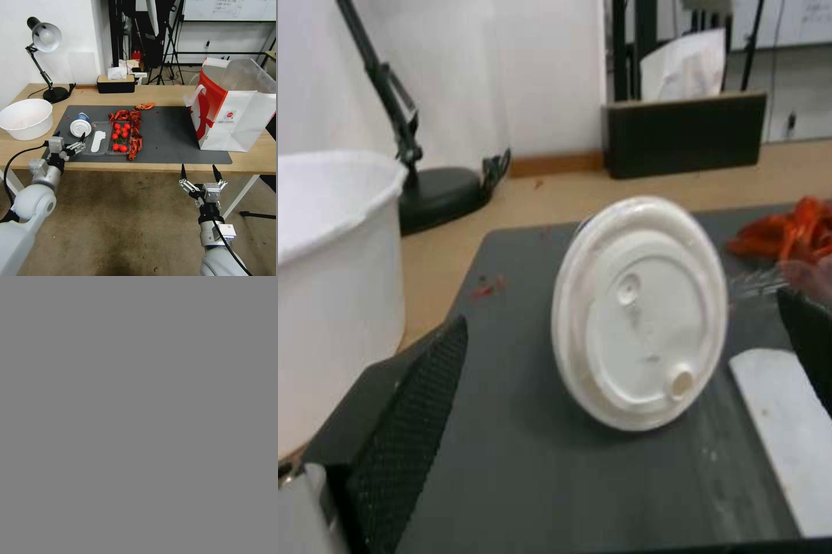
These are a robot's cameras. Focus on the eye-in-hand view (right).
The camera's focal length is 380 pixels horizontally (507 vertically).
the depth at the white lid at [641, 312]? [inches] Return JSON.
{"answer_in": 6.8}
Find the difference in distance from the camera, the surface at [735, 176] versus the surface at [619, 444]. [inches] Return JSON.
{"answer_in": 12.5}
How far is the surface at [823, 237] from me, looking through this camera? [inches] Return JSON.
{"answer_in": 11.2}
So how far away from us is the surface at [387, 263] in this picture? [inches] Return JSON.
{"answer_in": 10.0}
Could you estimate how far the surface at [444, 312] is from the camera? [inches] Return JSON.
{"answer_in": 12.6}
If I'm looking through this camera, how far away is the surface at [601, 190]? [inches] Return JSON.
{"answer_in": 20.4}
